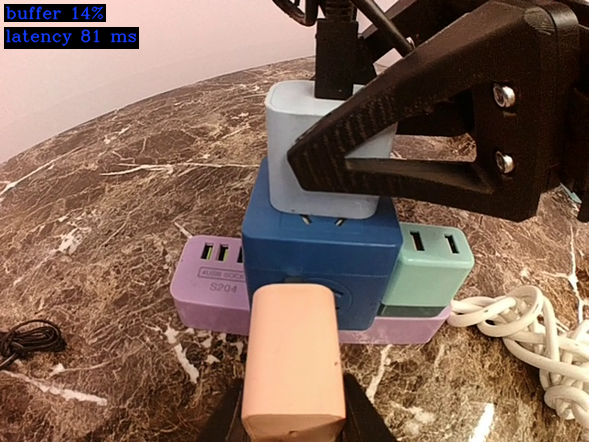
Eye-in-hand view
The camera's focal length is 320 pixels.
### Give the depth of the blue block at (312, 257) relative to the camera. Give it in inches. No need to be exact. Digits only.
4

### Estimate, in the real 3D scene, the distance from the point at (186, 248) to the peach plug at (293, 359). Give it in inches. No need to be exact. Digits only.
5

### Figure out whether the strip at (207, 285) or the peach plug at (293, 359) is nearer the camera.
peach plug

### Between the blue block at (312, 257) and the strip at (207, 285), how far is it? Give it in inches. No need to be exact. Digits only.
3

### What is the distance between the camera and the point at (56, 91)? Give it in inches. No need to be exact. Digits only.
14

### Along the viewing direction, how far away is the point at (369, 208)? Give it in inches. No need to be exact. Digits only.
4

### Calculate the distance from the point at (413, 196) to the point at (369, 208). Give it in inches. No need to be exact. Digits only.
1

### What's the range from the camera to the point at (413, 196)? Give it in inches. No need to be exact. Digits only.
3

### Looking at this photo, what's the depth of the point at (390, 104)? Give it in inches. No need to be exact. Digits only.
3

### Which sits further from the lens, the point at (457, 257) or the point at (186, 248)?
point at (186, 248)

